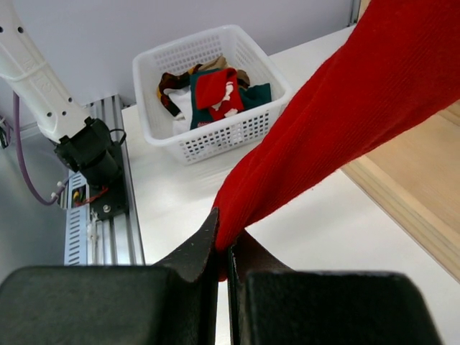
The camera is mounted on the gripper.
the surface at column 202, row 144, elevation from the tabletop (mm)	57
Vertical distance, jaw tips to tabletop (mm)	266
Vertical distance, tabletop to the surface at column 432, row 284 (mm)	0
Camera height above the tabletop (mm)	392
